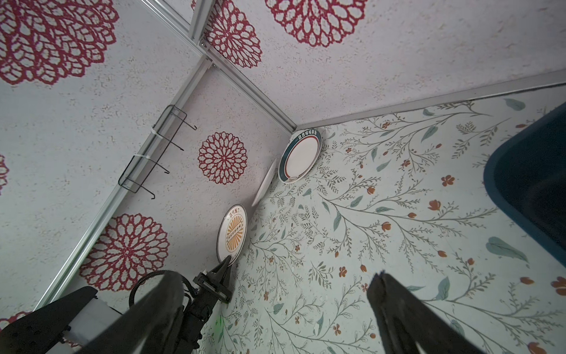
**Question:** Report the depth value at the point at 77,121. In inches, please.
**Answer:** 19.1

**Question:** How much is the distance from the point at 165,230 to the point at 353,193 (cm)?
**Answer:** 55.9

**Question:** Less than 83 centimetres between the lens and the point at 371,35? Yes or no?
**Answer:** yes

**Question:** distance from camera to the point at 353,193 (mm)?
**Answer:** 408

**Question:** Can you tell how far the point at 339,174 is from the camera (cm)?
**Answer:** 46.2

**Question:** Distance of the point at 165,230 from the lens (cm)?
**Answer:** 60.7

